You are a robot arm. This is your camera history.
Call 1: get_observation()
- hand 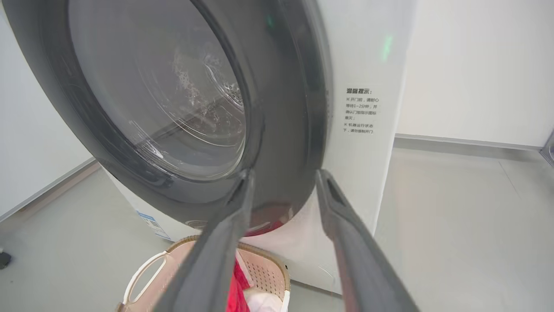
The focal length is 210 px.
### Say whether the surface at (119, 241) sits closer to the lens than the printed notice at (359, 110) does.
No.

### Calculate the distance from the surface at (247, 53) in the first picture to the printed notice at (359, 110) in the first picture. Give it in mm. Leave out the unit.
111

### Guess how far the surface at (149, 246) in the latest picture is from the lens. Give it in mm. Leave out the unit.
646

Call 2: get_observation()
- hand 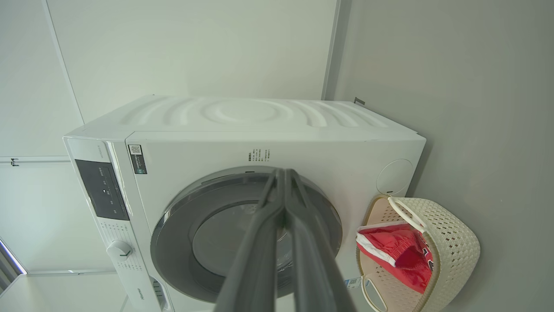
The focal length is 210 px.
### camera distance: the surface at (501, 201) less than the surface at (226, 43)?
Yes.

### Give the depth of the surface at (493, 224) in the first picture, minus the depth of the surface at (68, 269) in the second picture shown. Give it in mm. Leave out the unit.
-735

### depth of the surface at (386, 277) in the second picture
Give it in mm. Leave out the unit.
546

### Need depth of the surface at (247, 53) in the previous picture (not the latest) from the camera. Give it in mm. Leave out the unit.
173

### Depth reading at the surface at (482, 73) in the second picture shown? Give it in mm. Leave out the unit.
392

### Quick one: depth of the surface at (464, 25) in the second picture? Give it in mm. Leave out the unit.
412

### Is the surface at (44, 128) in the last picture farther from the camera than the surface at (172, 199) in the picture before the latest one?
Yes.

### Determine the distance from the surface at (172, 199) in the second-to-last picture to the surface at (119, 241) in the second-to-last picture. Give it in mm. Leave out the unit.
473

